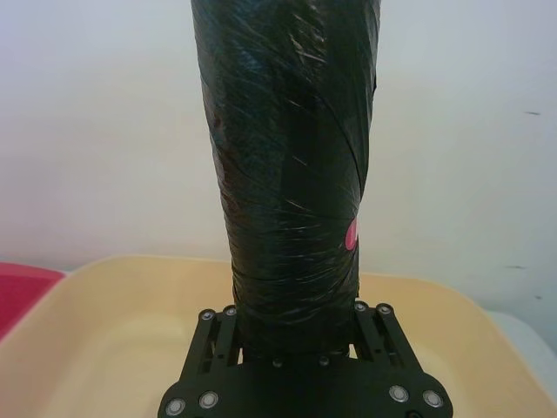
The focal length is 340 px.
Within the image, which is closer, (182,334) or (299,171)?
(299,171)

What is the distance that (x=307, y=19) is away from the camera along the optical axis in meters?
0.076

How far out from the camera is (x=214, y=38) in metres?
0.082

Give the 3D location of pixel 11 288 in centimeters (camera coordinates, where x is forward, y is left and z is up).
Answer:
(26.9, 21.3, -6.3)

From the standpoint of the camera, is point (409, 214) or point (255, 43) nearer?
point (255, 43)

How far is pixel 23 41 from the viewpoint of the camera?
0.984ft

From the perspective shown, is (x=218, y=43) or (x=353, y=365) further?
(x=353, y=365)

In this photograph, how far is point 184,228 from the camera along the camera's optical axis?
0.385m

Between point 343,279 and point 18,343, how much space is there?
9.19 inches

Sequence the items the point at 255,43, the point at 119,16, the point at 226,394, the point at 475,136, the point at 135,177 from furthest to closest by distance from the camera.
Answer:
the point at 135,177
the point at 475,136
the point at 119,16
the point at 226,394
the point at 255,43

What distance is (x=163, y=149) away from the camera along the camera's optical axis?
344 mm

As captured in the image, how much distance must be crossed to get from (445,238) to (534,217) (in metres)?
0.090

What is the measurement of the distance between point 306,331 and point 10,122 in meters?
0.370

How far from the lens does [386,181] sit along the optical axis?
0.348m

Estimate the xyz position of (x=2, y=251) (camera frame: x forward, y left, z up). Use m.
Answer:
(0.395, 0.324, -0.049)

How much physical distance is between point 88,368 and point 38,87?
0.851 feet

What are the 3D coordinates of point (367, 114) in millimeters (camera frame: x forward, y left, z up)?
(98, -25, 27)

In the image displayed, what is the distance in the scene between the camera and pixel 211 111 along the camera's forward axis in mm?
93

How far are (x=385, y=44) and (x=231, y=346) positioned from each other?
0.266 metres

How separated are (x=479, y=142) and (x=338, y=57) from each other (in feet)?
0.970

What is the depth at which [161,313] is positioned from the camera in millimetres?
334

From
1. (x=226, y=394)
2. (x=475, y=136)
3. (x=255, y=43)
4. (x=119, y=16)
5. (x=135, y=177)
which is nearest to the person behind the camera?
(x=255, y=43)

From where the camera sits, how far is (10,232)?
38.7cm
